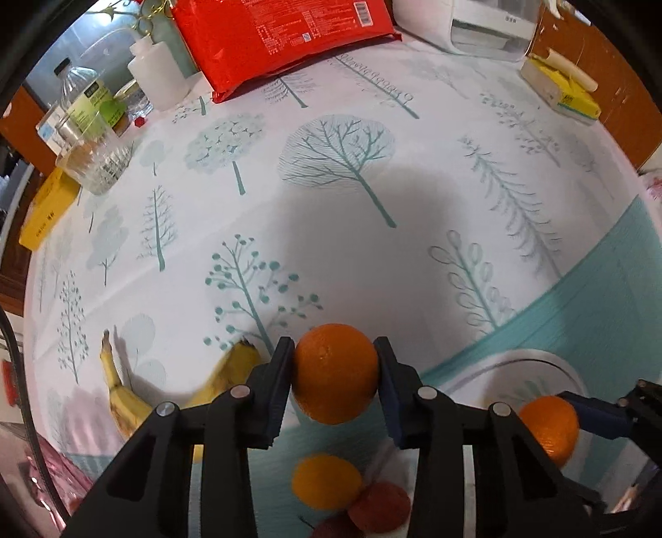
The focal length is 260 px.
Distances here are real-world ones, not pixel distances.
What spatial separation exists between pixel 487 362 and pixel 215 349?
0.17 m

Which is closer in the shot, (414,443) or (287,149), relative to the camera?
(414,443)

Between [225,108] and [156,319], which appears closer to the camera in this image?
[156,319]

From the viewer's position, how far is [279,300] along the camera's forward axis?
15.1cm

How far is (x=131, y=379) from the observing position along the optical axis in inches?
5.57

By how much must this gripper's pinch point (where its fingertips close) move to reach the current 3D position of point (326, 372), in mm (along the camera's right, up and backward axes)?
(-1, 0, 37)

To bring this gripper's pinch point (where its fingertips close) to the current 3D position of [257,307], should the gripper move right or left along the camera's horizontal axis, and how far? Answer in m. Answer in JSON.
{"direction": "left", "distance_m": 0.044}

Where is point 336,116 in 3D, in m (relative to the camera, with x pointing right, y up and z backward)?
(0.006, 0.149, -0.198)

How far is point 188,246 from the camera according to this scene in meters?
0.17

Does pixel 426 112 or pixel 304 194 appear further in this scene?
pixel 426 112

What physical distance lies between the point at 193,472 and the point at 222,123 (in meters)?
0.31

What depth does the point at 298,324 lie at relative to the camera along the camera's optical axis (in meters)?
0.15

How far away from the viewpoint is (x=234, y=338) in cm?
14.6

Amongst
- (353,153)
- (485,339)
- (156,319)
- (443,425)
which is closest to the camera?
(443,425)

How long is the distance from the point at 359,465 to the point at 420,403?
8.1 cm

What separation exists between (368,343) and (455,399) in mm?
74

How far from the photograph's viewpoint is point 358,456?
12.0 centimetres

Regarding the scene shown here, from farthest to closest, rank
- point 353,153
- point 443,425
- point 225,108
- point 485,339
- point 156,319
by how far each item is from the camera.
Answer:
1. point 225,108
2. point 353,153
3. point 156,319
4. point 485,339
5. point 443,425

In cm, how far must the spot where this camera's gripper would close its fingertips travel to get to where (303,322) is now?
2.4

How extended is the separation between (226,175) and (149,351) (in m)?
0.15

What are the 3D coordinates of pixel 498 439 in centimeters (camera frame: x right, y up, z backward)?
(4.9, -4.6, -5.1)

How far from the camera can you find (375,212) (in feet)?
0.54

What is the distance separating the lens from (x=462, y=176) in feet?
0.55

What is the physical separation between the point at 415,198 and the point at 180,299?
17.9 centimetres

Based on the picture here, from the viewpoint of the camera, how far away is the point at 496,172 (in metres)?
0.17

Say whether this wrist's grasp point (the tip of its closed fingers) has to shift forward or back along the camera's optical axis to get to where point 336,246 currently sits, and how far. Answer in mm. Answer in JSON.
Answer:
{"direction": "forward", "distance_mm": 28}

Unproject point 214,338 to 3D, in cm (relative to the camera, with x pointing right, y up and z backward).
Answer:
(-7.3, -3.7, -14.7)
